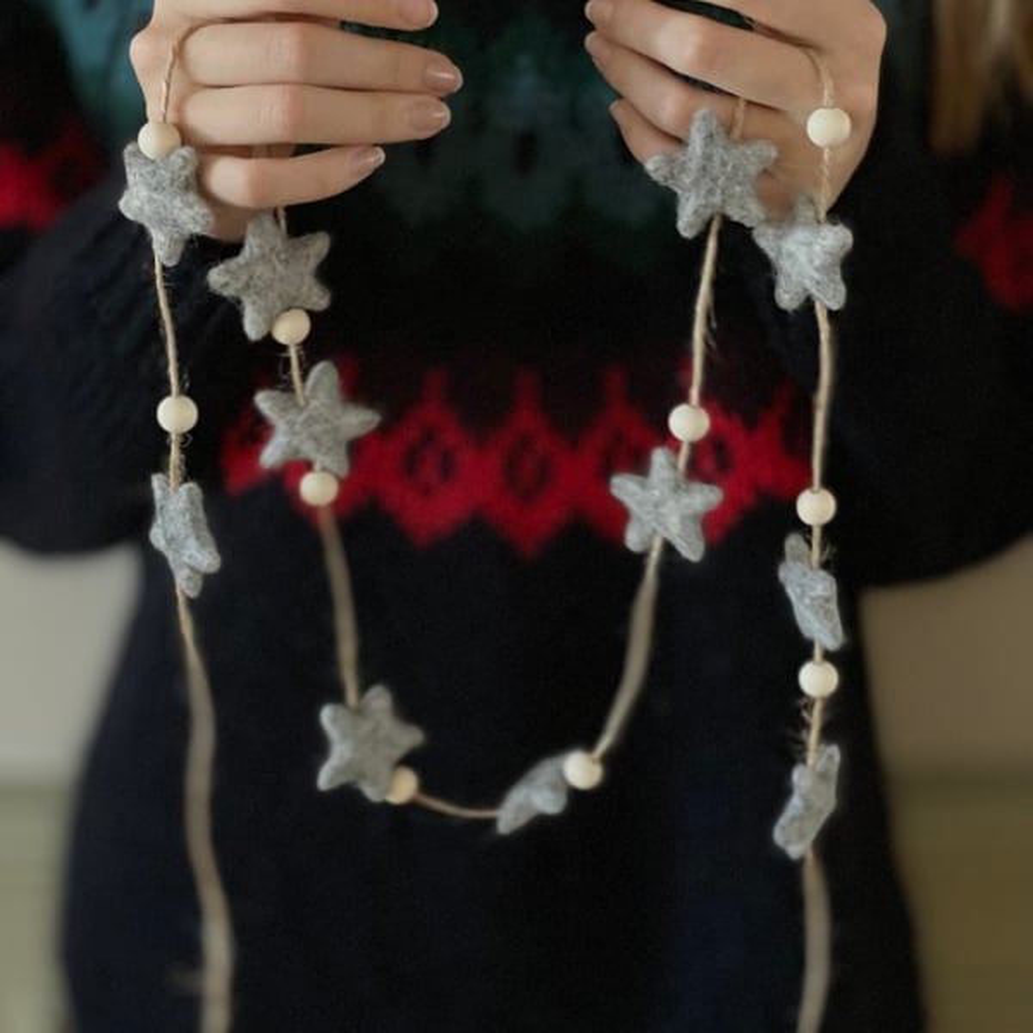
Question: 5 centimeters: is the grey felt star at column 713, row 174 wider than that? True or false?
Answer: False

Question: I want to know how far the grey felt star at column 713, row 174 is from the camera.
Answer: 61.2 centimeters

